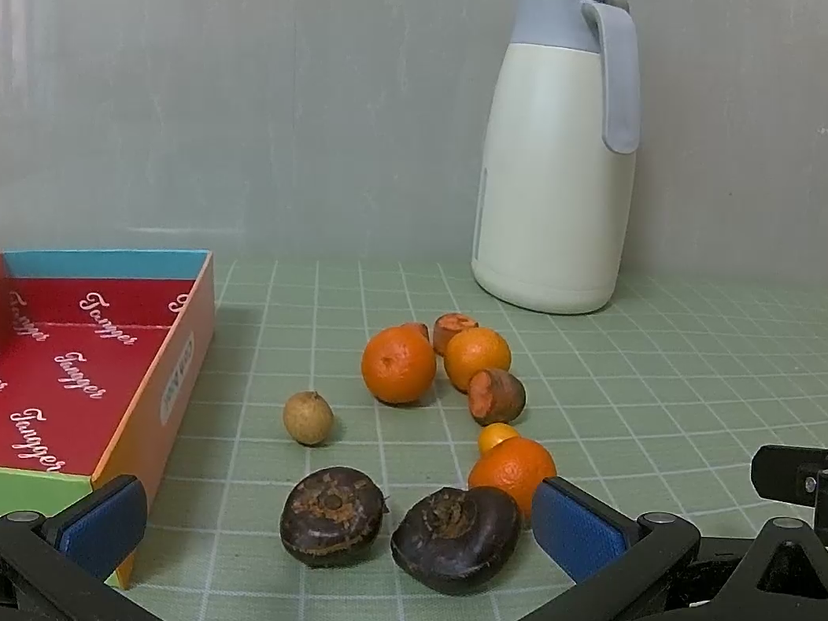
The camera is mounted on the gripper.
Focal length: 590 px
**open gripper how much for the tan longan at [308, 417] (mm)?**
Around 24 mm, I'd say.

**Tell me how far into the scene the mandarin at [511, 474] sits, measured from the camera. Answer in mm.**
Estimated at 230 mm.

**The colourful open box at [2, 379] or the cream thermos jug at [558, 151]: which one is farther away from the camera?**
The farther one is the cream thermos jug.

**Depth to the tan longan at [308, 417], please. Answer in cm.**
The depth is 28.5 cm.

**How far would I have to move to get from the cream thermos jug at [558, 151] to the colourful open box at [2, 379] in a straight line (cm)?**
About 41.1 cm.

